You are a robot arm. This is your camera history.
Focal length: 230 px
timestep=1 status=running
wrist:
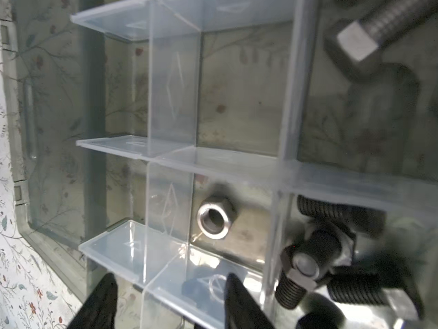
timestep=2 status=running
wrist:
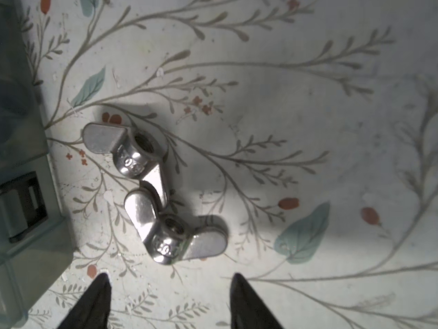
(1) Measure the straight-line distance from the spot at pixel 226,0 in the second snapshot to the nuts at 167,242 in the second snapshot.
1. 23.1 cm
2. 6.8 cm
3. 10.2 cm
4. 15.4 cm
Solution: 3.
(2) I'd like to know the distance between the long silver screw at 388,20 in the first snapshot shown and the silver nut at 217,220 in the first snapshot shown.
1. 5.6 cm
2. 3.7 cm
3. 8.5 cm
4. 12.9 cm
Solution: 4.
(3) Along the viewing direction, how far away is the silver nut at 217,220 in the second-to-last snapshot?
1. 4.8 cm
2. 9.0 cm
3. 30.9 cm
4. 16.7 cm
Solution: 4.
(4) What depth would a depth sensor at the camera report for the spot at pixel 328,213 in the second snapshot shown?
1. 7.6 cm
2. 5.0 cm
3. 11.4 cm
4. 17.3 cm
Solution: 3.
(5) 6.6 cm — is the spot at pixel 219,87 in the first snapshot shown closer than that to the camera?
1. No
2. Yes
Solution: 1.
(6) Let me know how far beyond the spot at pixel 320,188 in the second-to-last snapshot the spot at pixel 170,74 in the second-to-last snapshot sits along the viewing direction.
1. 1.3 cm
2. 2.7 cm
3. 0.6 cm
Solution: 2.
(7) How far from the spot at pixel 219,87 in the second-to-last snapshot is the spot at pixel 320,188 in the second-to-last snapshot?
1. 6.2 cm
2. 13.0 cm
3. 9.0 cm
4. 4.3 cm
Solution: 3.
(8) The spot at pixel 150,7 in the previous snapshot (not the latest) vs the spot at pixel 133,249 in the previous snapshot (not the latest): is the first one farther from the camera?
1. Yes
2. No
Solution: 2.
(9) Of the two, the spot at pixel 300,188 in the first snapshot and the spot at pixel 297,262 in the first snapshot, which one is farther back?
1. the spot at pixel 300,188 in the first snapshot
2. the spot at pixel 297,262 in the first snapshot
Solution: 2.
